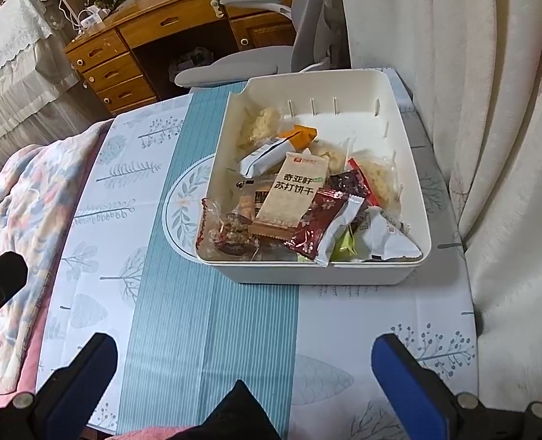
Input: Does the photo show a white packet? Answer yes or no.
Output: Yes
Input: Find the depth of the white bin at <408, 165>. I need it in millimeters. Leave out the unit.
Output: 341
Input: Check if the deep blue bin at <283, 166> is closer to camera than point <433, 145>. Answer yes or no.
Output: No deep blue bin in this image
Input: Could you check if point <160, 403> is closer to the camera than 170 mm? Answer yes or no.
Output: No
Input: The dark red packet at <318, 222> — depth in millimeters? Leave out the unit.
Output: 296
